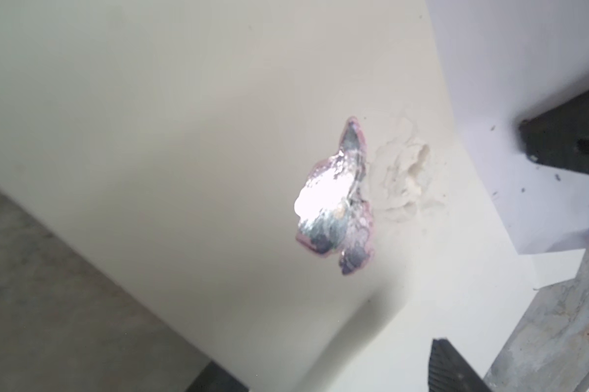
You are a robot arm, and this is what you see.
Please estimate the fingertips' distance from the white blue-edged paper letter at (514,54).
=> Around 9.6 cm to the white blue-edged paper letter at (514,54).
